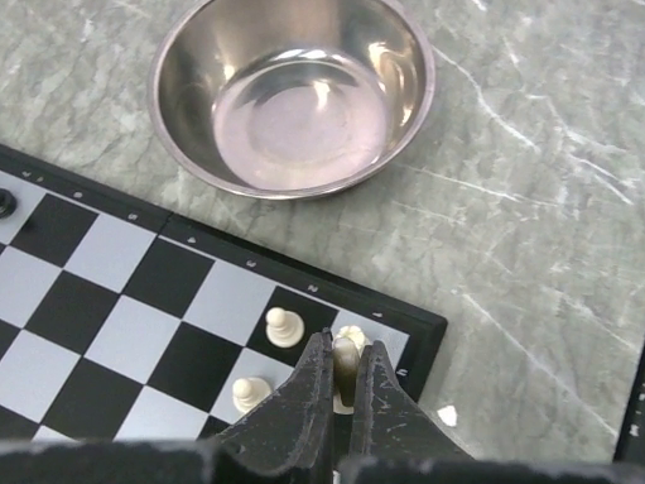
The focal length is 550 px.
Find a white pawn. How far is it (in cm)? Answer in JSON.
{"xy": [283, 320], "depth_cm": 23.2}
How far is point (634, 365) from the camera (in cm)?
25.1
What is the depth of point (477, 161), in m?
0.29
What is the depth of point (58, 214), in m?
0.26
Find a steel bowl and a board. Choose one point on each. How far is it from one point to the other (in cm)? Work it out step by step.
Steel bowl: at (290, 94), depth ≈ 30.6 cm
Board: at (94, 339), depth ≈ 24.0 cm
Difference in the image plane ≈ 15.2 cm
Depth difference = 30.6 - 24.0 = 6.6 cm
Total distance = √(difference in the image plane² + depth difference²) = √(15.2² + 6.6²) = 16.6 cm
